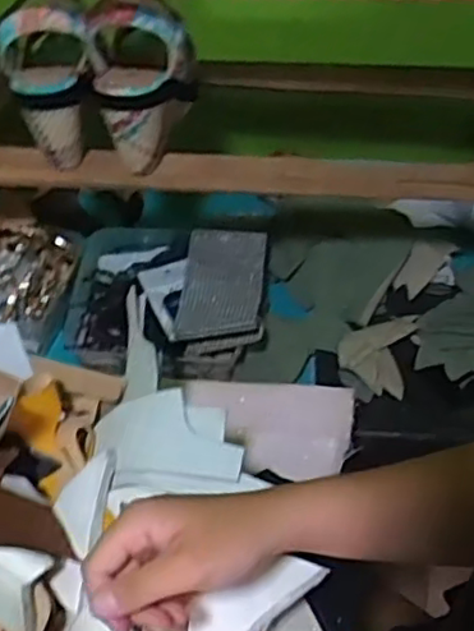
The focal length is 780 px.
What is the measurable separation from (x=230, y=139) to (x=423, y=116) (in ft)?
0.851

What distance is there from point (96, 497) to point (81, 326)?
36.9 cm

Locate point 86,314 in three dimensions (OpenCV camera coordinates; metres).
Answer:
(-0.174, 0.001, 0.904)

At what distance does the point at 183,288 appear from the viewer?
2.970 feet

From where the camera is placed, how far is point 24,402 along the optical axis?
559 millimetres

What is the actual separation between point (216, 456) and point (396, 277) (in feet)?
1.649

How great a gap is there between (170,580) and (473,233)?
0.816 metres

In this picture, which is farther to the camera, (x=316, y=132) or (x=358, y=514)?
(x=316, y=132)

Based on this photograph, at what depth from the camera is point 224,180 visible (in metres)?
0.773

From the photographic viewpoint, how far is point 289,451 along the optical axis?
2.276 feet

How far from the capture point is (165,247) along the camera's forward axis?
0.972 m

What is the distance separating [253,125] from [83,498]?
67.2 cm

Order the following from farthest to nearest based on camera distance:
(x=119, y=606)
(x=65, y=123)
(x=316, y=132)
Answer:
(x=316, y=132)
(x=65, y=123)
(x=119, y=606)

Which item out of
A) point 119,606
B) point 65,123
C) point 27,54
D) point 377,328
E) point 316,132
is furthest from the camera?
point 316,132

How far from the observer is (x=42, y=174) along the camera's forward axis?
2.516 ft

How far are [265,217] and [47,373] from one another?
520mm

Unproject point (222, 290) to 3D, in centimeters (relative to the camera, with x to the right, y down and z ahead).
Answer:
(-1.6, -2.6, 89.4)

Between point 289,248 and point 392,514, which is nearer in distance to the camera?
point 392,514

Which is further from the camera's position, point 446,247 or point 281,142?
point 281,142

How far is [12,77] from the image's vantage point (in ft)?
2.336

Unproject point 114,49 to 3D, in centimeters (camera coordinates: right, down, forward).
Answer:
(-12.6, -26.8, 83.8)

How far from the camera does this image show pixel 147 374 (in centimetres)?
60.6

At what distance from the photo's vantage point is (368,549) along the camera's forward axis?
441 mm
